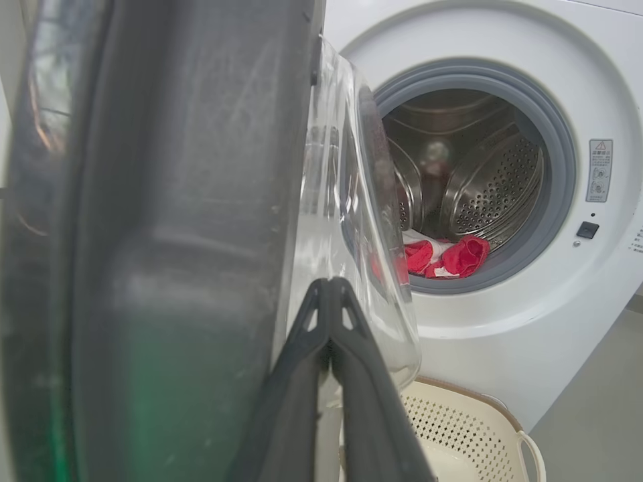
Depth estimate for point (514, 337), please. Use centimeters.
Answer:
51.5 cm.
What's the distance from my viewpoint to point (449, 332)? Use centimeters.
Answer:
It's 55.4 cm away.
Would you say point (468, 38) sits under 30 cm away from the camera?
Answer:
No
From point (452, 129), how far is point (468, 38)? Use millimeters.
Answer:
385 mm
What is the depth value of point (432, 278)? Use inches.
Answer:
That's 21.3 in.
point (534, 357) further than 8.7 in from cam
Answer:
Yes
